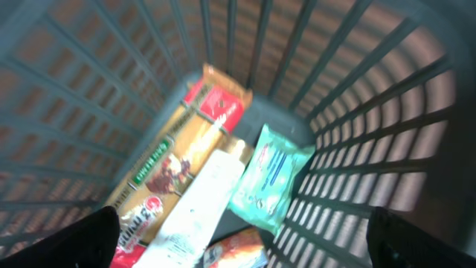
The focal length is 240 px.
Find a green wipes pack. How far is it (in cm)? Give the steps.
Position in the image: (260, 201)
Opposite edges: (251, 223), (288, 140)
Apparent size = sqrt((288 - 251)^2 + (223 - 140)^2) = 91 px
True size: about 12.8 cm
Distance = focal length * true size / apparent size = 240 * 12.8 / 91 = 33.8 cm
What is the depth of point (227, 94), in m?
0.352
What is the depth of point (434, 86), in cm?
16.6
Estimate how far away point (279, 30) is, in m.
0.234
